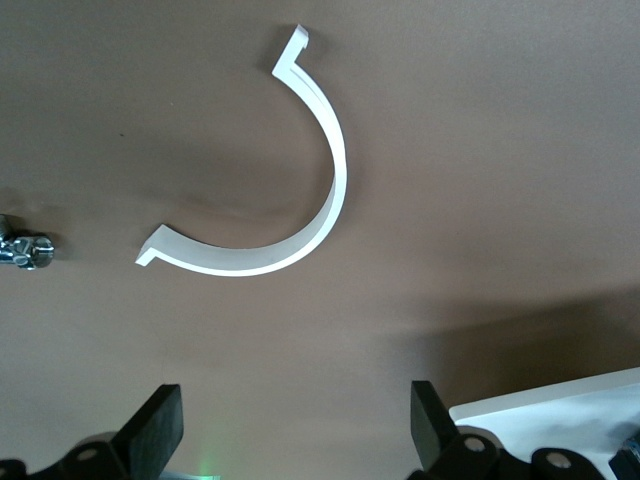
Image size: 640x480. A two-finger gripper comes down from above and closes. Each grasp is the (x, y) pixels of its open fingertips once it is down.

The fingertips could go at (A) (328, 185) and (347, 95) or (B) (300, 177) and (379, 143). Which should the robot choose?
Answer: B

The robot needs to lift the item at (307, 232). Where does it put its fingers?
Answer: [[297, 215], [330, 239]]

